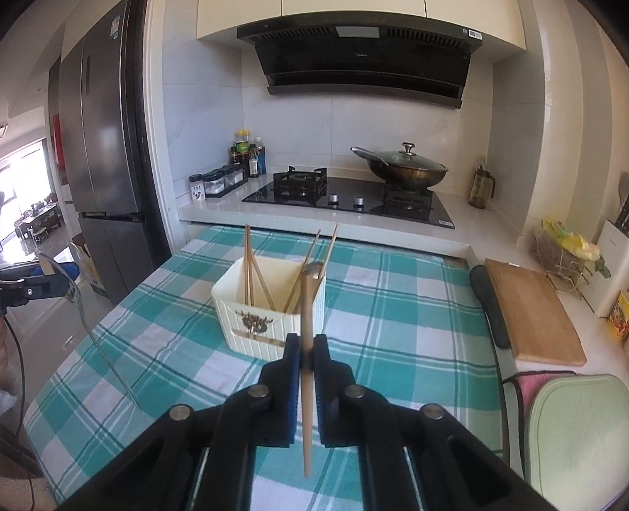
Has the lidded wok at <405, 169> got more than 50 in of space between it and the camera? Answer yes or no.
no
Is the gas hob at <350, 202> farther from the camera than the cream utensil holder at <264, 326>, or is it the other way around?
The gas hob lies farther out.
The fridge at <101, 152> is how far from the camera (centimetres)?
That's 78.5 cm.
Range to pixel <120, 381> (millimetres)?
Close to 322 mm.
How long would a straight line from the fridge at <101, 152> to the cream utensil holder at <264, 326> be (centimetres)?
They're about 115.2 cm apart.
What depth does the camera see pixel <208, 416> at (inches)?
Roughly 2.4 in from the viewpoint.
